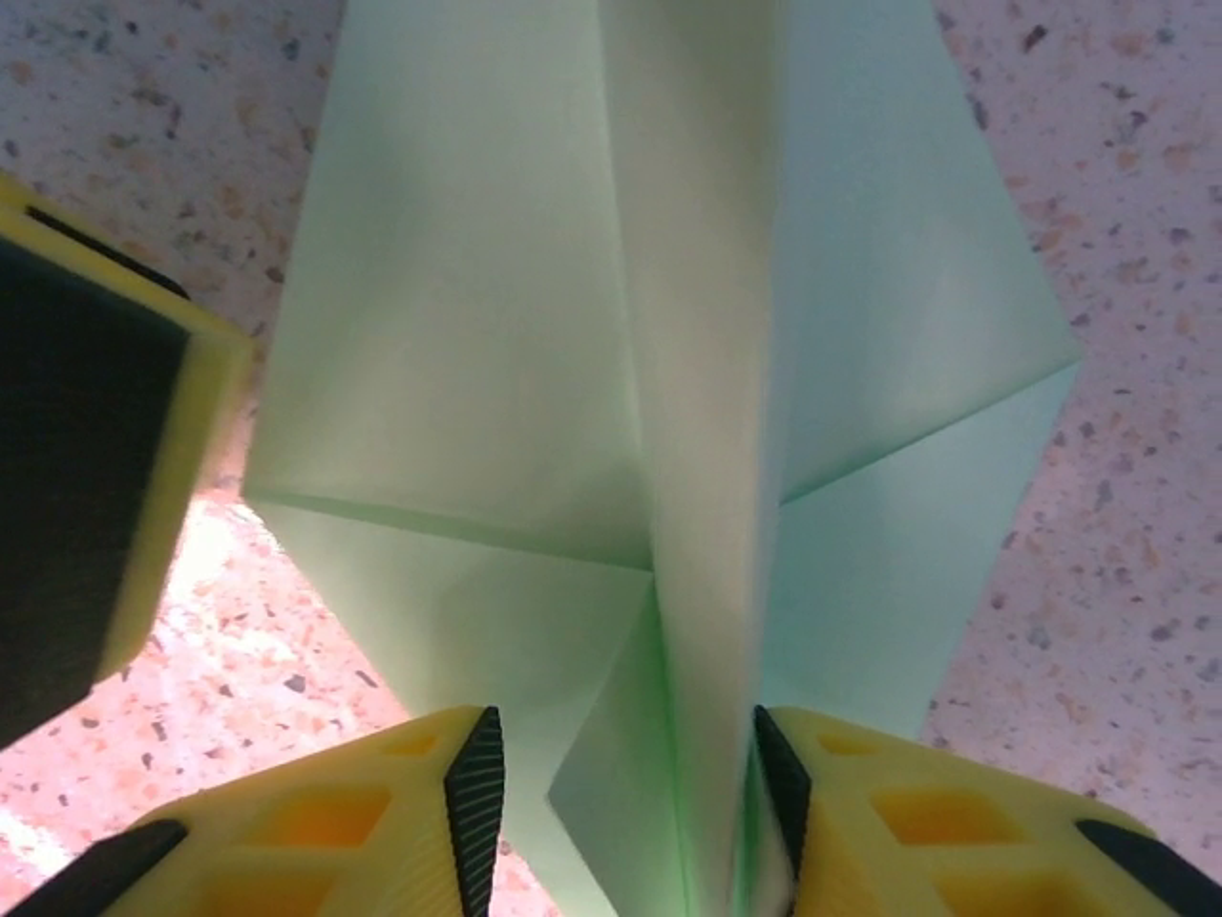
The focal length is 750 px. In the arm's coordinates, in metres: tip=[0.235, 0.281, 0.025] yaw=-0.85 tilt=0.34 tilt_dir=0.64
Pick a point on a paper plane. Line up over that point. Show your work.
Paper plane: at (478, 287)
Going straight down, the gripper lands at: (621, 694)
Gap right in the image ~ -0.019 m
Gap up in the image ~ 0.058 m
Image right, in the arm's axes = (cos(yaw), sin(yaw)) = (cos(-0.85), sin(-0.85)) = (0.660, -0.751)
Image up, in the arm's axes = (-sin(yaw), cos(yaw)) = (0.751, 0.660)
Move = gap right * image right + gap up * image up = -0.019 * (0.660, -0.751) + 0.058 * (0.751, 0.660) = (0.031, 0.053) m
New position = tip + move = (0.235, 0.281) + (0.031, 0.053) = (0.266, 0.334) m
Length of the move = sqrt(0.031**2 + 0.053**2) = 0.061 m
Lined up already (within 0.02 m)? 0.061 >= 0.02, so no
